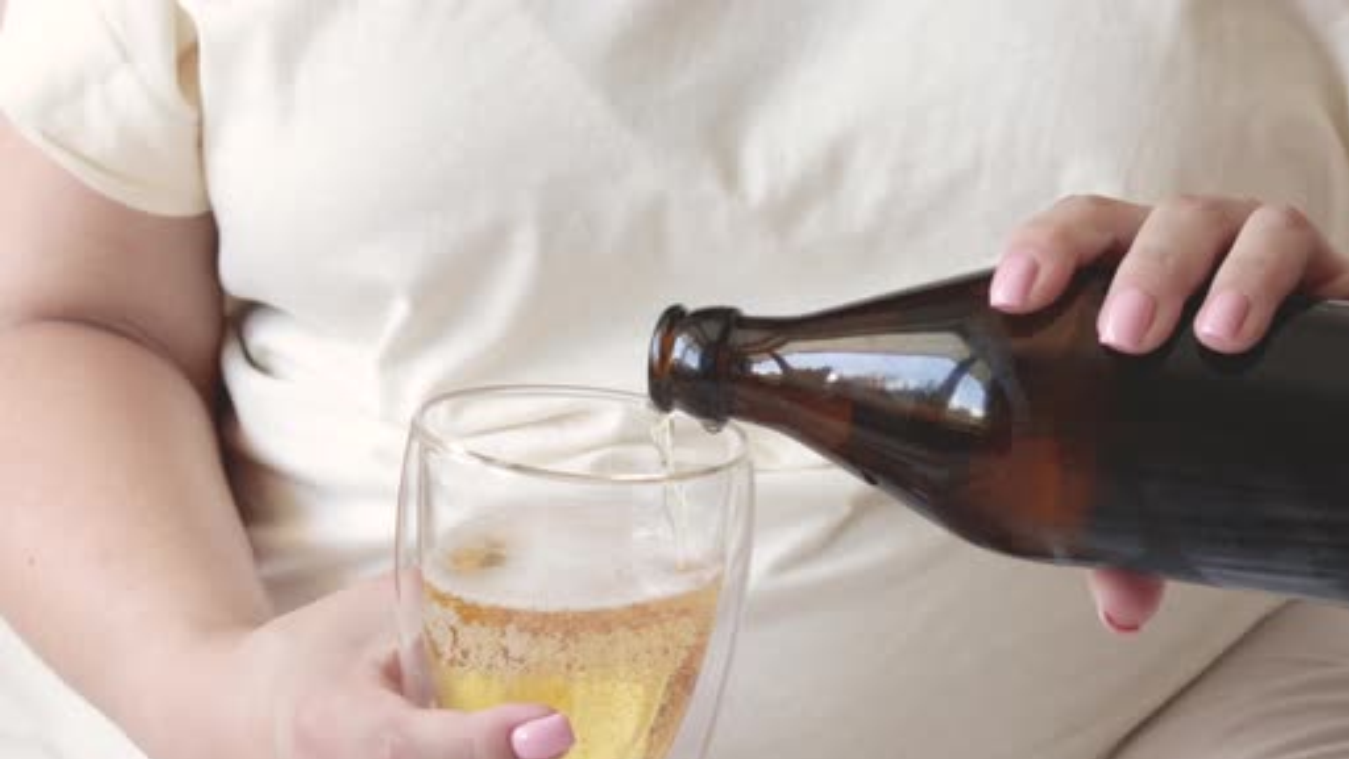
[request] Let me know the depth of the bottle neck located at (691, 362). Round it.
[reply] Close to 70 cm.
[request] Work out how far the double-walled glass located at (573, 589) is from the bottle neck located at (691, 362). Round it.
[reply] approx 7 cm
